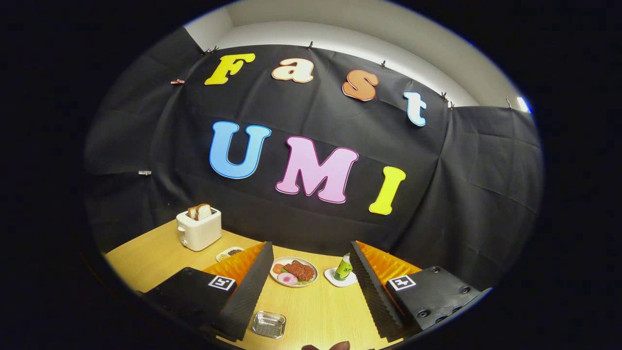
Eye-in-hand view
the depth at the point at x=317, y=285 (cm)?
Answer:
The camera sees the point at x=317, y=285 at a depth of 50.4 cm.
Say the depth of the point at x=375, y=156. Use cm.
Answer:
The range from the camera to the point at x=375, y=156 is 74.5 cm.
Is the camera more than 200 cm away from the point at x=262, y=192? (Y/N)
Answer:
N
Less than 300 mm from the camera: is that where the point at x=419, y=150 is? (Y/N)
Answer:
N
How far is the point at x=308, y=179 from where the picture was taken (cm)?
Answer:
From the viewpoint of this photo, the point at x=308, y=179 is 74.5 cm away.
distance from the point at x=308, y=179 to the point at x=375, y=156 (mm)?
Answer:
The real-world distance between the point at x=308, y=179 and the point at x=375, y=156 is approximately 354 mm.
